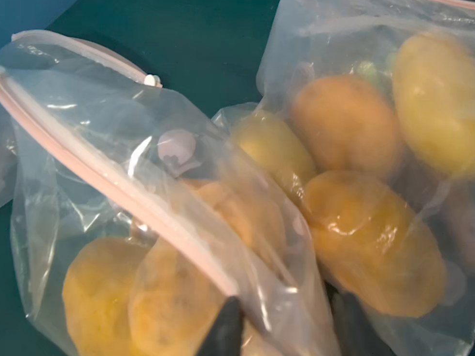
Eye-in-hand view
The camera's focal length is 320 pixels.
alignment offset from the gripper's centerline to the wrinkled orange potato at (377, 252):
right 48 millimeters and down 36 millimeters
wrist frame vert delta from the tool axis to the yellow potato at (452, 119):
up 16 millimeters
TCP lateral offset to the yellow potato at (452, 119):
right 93 millimeters
